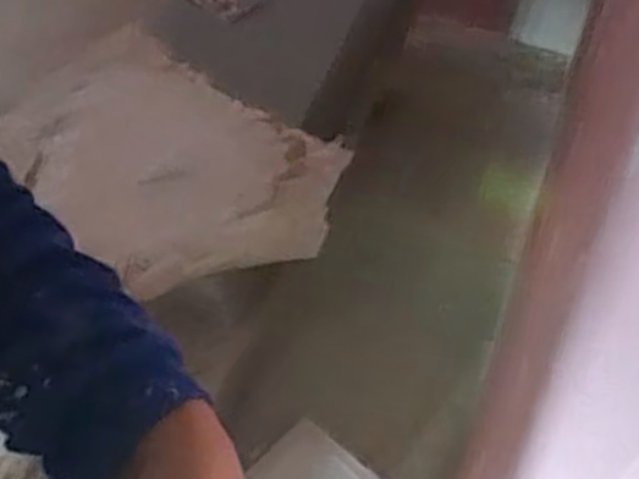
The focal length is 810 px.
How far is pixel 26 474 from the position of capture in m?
1.308

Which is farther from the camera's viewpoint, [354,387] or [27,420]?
[354,387]

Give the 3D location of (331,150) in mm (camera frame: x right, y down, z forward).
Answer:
(21, -136, 1258)

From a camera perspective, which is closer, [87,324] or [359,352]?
[87,324]

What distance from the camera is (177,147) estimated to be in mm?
1337

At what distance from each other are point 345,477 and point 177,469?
3.759 feet

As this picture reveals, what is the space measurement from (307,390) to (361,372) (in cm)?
9.9

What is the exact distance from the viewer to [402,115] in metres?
1.703

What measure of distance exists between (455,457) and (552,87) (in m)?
1.116

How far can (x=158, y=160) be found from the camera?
1335 mm

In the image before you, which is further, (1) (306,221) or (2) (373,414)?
(2) (373,414)

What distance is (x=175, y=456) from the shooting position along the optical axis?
11.65 inches

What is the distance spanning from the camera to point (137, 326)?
1.121 ft

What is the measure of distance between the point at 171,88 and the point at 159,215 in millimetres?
251

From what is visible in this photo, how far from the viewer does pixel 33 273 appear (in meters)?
0.345

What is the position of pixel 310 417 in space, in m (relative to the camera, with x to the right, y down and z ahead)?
(-0.013, 0.311, 1.426)

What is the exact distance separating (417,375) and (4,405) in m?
1.129

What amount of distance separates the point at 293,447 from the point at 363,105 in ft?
2.344

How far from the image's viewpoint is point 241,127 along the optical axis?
131.5 cm

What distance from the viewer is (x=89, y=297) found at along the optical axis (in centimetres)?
34.7

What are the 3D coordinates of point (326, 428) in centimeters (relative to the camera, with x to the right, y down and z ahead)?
(1.4, 32.9, 141.9)

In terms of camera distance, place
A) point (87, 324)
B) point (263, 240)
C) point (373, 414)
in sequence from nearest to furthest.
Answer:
1. point (87, 324)
2. point (263, 240)
3. point (373, 414)

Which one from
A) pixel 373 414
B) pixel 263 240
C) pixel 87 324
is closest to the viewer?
pixel 87 324
